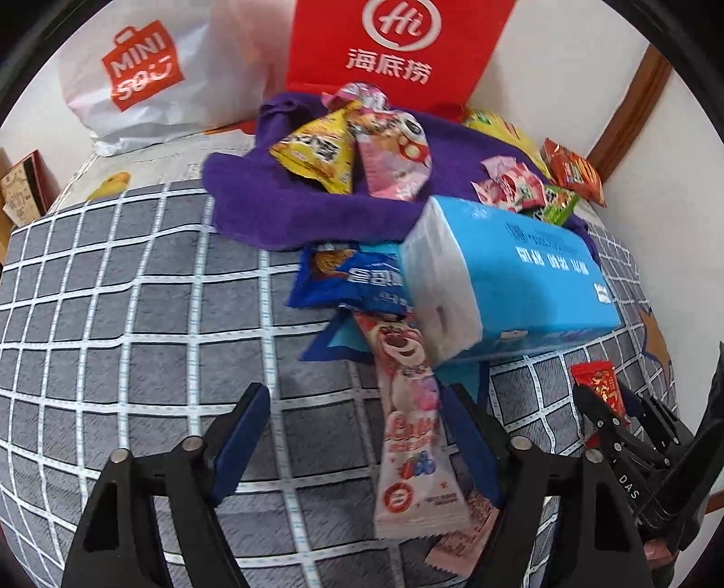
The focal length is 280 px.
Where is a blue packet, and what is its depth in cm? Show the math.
Position in the image: (335, 274)
Edge pixels: (297, 274), (402, 282)
Apparent span = sqrt((402 - 297)^2 + (282 - 274)^2) = 105 px
True span ≈ 5.7 cm
Distance from the camera = focal length * true span / apparent span = 280 * 5.7 / 105 = 15.2 cm
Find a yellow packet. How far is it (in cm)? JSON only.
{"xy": [317, 152], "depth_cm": 16.8}
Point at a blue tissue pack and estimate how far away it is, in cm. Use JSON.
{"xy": [496, 282], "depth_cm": 11.6}
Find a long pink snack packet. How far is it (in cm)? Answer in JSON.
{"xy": [421, 501], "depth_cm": 8.8}
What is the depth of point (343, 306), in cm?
14.5
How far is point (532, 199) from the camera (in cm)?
21.1
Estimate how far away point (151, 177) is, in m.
0.183
